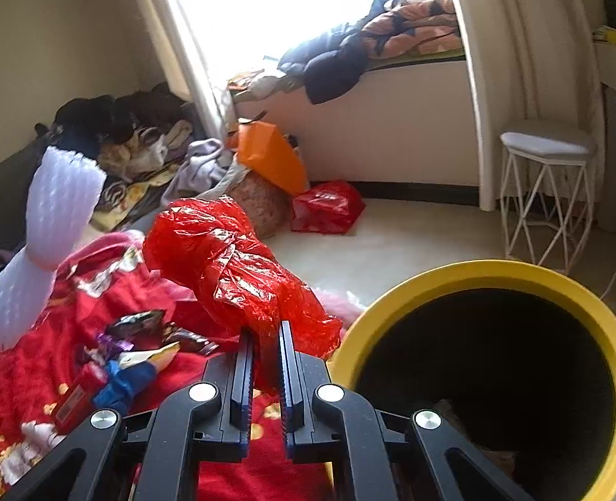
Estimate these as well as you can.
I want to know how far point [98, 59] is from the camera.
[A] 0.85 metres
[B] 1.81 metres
B

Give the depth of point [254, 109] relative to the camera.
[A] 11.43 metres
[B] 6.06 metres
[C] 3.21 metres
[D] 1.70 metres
D

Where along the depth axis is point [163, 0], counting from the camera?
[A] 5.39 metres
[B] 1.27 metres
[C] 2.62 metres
B

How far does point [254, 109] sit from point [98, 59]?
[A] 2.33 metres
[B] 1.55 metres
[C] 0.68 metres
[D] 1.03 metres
B

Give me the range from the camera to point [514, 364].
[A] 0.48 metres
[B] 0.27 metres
B

